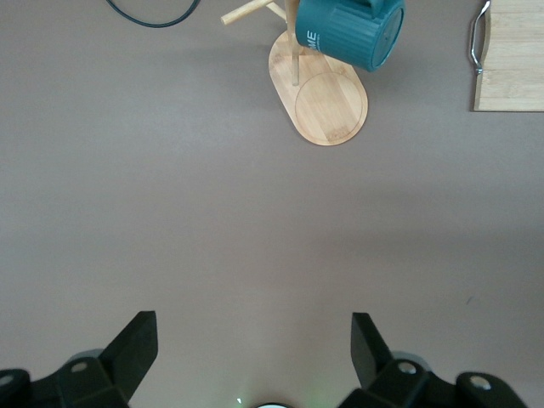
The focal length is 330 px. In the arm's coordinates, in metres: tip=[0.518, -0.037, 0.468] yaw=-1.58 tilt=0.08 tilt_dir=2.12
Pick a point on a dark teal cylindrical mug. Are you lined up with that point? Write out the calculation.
Dark teal cylindrical mug: at (349, 32)
Going straight down, the gripper lands at: (286, 208)
Offset right in the picture ≈ 0.079 m
Offset up in the picture ≈ 0.221 m
Picture right, in the arm's axes = (cos(yaw), sin(yaw)) = (cos(-1.58), sin(-1.58)) = (-0.009, -1.000)
Picture up, in the arm's axes = (-sin(yaw), cos(yaw)) = (1.000, -0.009)
Move = offset right × picture right + offset up × picture up = 0.079 × (-0.009, -1.000) + 0.221 × (1.000, -0.009) = (0.220, -0.081) m
Goal = tip + move = (0.518, -0.037) + (0.220, -0.081) = (0.738, -0.118) m
Length of the move = √(0.220² + (-0.081)²) = 0.234 m
Lined up (within 0.02 m)? 0.234 ≥ 0.02, so no
